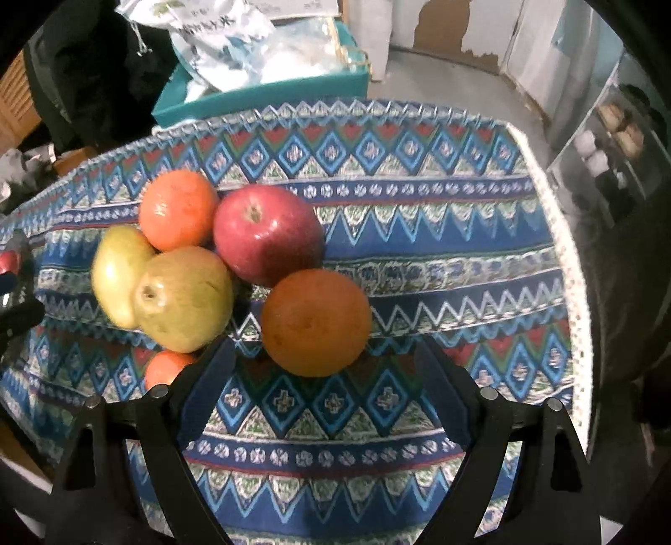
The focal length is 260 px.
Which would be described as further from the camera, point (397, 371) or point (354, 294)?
point (397, 371)

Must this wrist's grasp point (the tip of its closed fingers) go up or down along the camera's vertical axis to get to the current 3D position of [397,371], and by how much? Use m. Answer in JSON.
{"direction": "down", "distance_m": 0.032}

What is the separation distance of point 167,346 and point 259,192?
0.108 meters

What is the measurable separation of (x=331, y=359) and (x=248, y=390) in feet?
0.245

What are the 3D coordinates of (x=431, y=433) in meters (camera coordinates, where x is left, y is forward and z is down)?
(-0.074, 0.141, 0.112)

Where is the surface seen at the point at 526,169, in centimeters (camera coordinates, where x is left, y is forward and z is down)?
(-20.6, 18.9, -10.4)

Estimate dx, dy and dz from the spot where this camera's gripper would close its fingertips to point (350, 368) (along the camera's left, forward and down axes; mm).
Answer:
(-17, 37, 29)

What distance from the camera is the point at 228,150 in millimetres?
219

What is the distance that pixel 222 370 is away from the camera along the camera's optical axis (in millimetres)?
97

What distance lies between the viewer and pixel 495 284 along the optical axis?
0.555 feet

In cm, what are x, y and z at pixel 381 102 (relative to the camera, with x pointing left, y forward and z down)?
(-5.9, 22.3, -17.5)

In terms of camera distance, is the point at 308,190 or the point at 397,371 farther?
the point at 308,190

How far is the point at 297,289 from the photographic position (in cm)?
13.6

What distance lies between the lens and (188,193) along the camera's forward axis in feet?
0.528

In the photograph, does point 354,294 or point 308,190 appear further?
point 308,190

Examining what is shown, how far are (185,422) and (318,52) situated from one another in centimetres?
45.6

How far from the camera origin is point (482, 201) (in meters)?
0.195

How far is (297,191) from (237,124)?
0.102 m

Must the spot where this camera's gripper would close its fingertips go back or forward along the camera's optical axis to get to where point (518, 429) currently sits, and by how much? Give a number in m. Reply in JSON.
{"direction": "back", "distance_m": 0.076}

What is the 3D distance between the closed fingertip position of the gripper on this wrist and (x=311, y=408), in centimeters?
6.2

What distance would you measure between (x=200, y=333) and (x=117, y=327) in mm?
128

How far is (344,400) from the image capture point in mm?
157

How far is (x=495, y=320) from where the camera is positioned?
0.162m

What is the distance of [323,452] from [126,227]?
21.6 cm

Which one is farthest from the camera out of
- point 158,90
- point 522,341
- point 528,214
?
point 158,90

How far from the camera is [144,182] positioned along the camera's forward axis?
0.219 metres

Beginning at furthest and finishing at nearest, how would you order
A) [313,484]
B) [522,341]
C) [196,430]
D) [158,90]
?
[158,90], [522,341], [313,484], [196,430]
